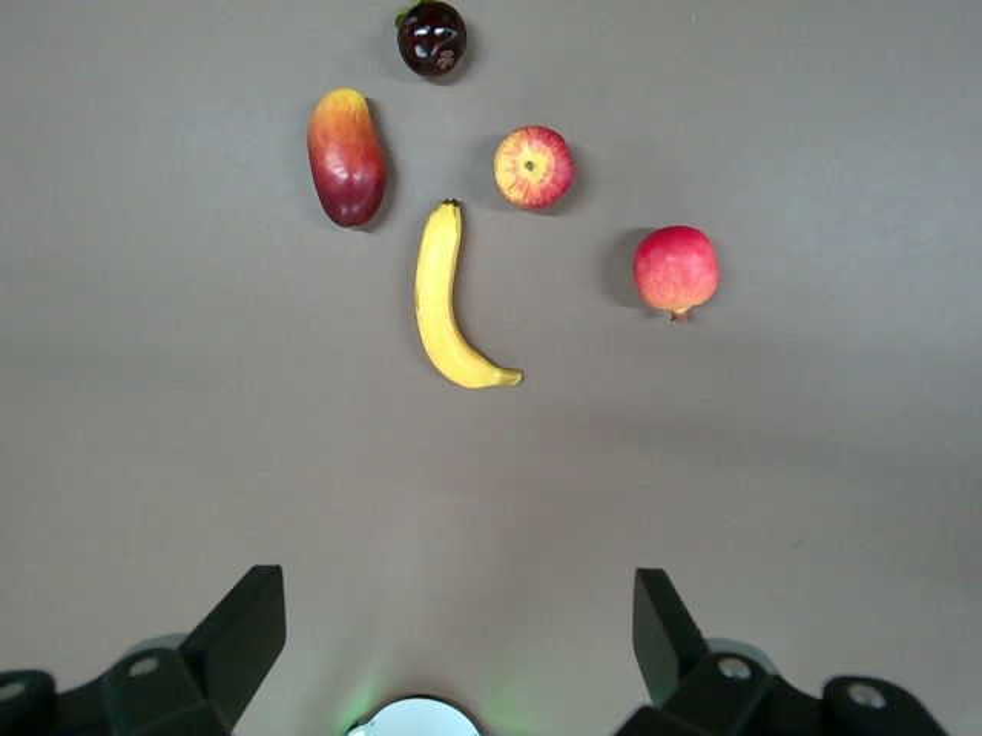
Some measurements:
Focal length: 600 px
[INFO] the apple at <533, 160> real width (centimeters): 6.7
[INFO] spatial distance the apple at <533, 160> to the banana at <454, 359> (centimeters): 19.9
[INFO] sensor-to-apple at <533, 160> distance (centimeters): 51.1
